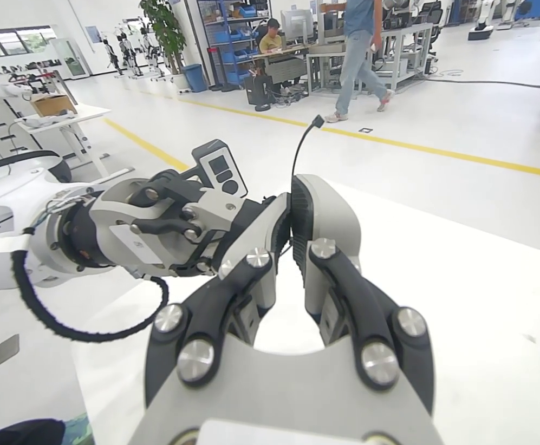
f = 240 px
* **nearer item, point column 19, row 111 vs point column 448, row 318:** point column 448, row 318
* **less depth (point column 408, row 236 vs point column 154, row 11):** point column 408, row 236
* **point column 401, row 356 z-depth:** 0.06 meters
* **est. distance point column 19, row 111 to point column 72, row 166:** 0.64 meters
